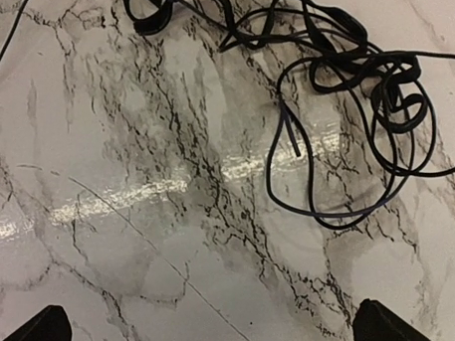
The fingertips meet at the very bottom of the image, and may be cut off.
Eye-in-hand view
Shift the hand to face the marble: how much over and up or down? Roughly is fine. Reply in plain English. The planar move that aligns the end effector with the marble is 5cm left and 1cm up.
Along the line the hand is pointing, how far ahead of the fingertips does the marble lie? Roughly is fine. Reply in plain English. Depth-wise, along the approach, the marble lies in front of the fingers by 7cm.
